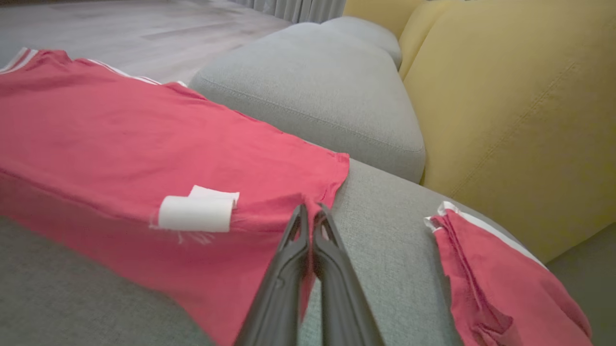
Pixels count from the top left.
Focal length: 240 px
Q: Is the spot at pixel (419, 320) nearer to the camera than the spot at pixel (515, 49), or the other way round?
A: spot at pixel (419, 320)
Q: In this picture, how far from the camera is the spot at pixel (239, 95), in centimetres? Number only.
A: 46.9
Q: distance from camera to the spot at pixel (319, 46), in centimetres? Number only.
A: 77.0
